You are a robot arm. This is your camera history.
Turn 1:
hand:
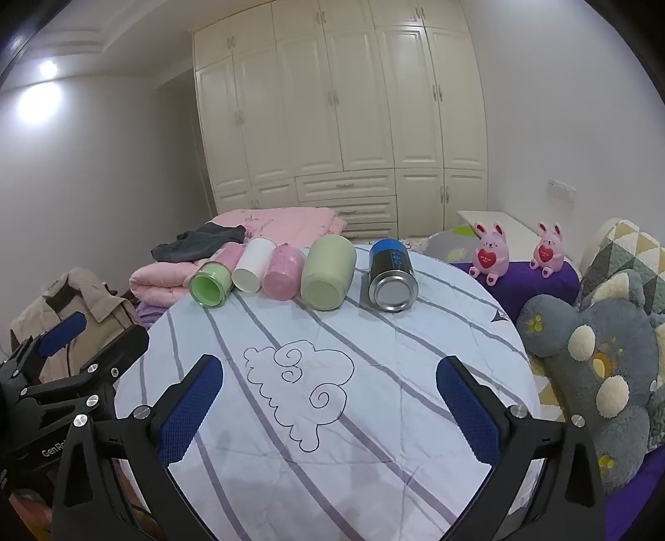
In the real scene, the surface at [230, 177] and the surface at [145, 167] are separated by 4.3ft, point to point.
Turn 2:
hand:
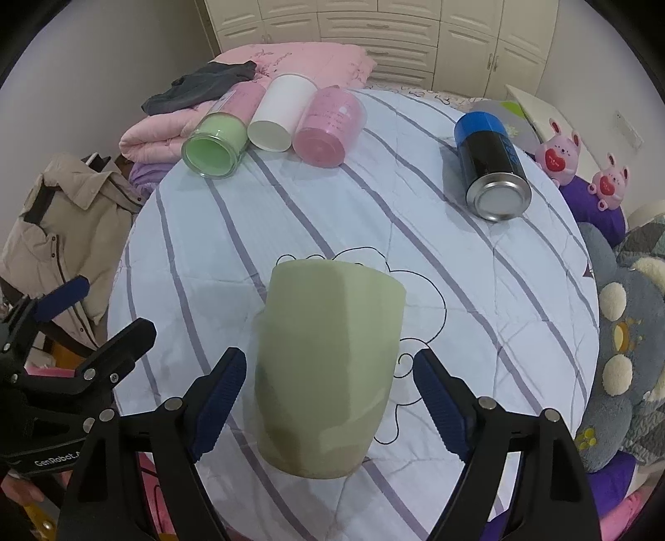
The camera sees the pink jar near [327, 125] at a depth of 0.7ft.
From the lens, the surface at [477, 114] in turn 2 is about 0.6ft away.
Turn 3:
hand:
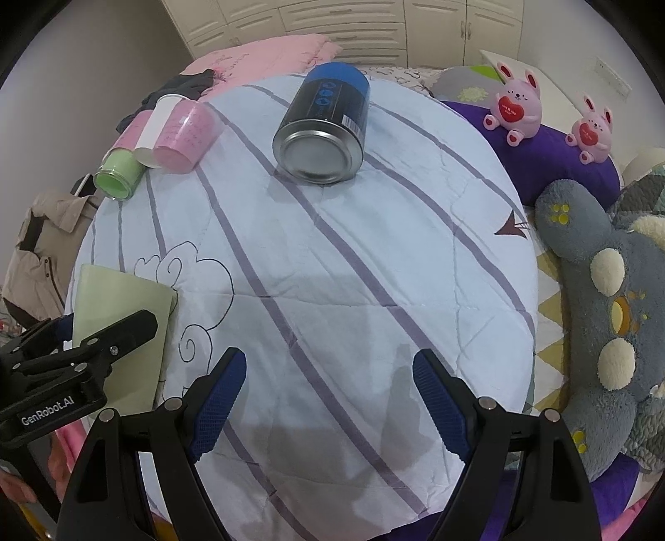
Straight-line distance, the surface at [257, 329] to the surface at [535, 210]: 2.1ft.
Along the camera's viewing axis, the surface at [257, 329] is 0.5ft out.
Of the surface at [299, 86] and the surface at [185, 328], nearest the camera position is the surface at [185, 328].
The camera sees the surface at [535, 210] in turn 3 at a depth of 1.5ft.
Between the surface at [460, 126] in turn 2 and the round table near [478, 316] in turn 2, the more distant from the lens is the surface at [460, 126] in turn 2.
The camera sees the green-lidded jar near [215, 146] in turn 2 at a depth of 0.7ft.
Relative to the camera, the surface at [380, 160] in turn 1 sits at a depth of 5.8ft.
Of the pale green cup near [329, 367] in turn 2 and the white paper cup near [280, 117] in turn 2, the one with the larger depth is the white paper cup.
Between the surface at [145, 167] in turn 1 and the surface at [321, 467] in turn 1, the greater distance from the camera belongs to the surface at [145, 167] in turn 1.
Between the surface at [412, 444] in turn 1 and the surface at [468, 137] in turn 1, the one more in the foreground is the surface at [412, 444] in turn 1.
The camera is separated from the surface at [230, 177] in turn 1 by 6.6ft.
